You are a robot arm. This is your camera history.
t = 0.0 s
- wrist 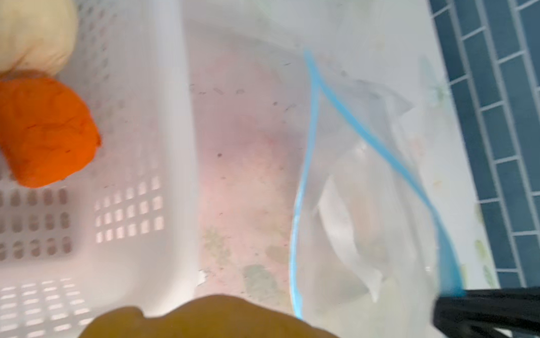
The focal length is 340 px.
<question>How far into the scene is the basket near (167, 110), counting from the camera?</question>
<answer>17.9 centimeters</answer>
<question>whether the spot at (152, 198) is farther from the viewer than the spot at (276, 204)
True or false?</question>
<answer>false</answer>
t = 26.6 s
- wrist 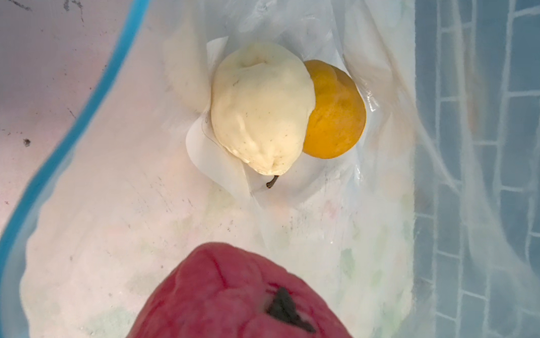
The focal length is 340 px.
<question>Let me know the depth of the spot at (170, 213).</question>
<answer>22.2 centimeters</answer>
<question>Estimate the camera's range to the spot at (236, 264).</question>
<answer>8.5 centimeters</answer>
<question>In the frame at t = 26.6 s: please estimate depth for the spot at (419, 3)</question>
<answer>56.8 centimeters</answer>
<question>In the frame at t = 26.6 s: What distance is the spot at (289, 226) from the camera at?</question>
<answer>32.4 centimeters</answer>
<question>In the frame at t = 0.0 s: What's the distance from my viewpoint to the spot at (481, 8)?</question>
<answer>67.4 centimeters</answer>
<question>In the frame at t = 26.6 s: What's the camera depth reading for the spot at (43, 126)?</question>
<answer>16.2 centimeters</answer>
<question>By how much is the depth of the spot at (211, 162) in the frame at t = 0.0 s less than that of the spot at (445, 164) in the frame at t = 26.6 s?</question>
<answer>29.5 centimeters</answer>
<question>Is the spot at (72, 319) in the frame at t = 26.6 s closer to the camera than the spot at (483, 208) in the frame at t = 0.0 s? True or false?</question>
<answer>true</answer>
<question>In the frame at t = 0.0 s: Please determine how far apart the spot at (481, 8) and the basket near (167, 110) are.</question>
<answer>68.2 centimeters</answer>
